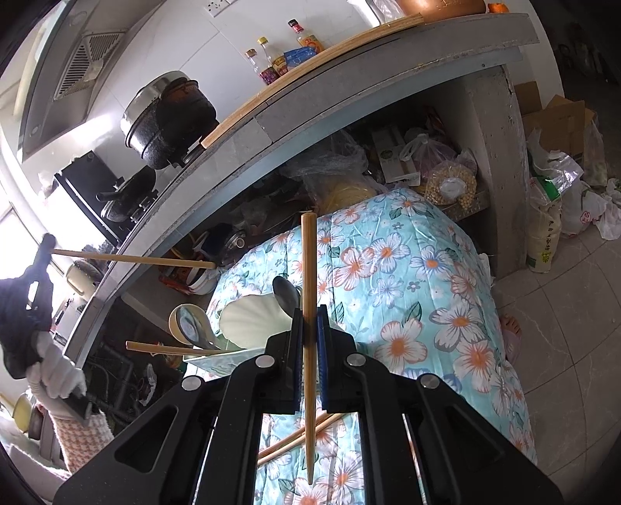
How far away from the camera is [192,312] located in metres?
0.29

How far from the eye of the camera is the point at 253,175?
442 millimetres

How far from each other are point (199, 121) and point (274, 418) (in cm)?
69.3

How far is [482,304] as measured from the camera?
0.26m

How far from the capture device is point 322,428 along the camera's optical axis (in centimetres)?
23.2

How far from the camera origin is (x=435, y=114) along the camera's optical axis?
0.55 m

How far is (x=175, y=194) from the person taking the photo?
1.445 feet

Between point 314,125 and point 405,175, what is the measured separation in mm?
350

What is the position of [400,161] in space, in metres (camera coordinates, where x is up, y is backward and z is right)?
(0.273, -0.611, 0.267)

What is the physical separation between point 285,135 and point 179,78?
0.39m

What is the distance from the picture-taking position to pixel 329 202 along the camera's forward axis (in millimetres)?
664

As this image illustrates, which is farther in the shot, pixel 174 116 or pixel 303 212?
pixel 303 212

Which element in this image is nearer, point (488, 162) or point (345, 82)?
point (345, 82)

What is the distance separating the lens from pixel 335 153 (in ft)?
1.65

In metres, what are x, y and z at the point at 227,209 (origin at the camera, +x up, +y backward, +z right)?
(0.210, -1.001, -0.355)

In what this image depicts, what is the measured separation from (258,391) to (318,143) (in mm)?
556

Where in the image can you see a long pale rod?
(132,260)

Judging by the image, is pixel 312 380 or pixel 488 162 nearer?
pixel 312 380
